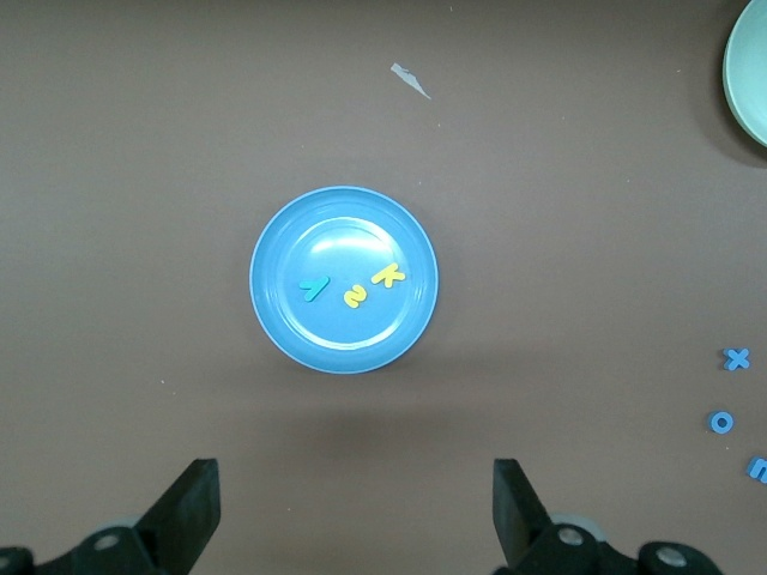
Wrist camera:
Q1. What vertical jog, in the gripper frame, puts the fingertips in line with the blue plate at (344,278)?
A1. Go 1.9 in up.

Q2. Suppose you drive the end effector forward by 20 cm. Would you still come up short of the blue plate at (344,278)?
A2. Yes.

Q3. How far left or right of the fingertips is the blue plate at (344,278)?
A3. 1.4 in left or so.

